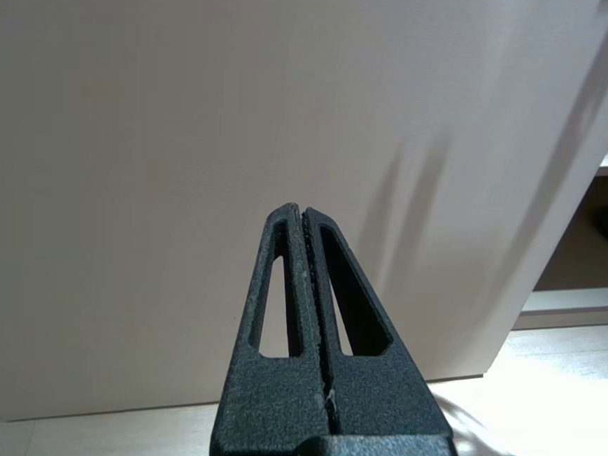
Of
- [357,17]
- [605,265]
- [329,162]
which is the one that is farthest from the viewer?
[605,265]

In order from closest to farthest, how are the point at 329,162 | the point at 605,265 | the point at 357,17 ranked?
the point at 357,17 < the point at 329,162 < the point at 605,265

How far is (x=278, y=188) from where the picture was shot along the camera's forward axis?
553mm

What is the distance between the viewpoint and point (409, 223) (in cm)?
63.0

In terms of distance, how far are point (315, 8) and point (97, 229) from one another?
0.357m

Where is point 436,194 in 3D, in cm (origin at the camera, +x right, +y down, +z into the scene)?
(16.9, -4.3, 60.5)

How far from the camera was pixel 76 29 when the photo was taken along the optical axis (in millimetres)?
400

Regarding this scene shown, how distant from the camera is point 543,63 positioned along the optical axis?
0.514 metres

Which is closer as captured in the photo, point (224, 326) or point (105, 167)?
point (105, 167)

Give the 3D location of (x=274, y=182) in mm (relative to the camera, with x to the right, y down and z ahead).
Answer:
(-37, -54, 547)

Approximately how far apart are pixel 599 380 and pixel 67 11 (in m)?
1.093

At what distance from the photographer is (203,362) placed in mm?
751

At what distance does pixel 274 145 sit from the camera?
0.514 metres

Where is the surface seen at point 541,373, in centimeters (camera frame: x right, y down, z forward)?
(47.4, 29.4, 95.1)

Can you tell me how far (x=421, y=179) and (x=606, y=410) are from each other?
669mm

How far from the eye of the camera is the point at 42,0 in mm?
380

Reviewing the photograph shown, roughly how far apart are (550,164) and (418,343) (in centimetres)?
36.8

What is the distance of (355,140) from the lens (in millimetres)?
531

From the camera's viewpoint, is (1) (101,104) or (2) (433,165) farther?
(2) (433,165)

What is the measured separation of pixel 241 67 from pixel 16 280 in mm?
414

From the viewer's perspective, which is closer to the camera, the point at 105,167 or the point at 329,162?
the point at 105,167

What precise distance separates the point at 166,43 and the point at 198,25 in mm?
34

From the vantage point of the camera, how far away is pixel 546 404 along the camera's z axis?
90.4 cm
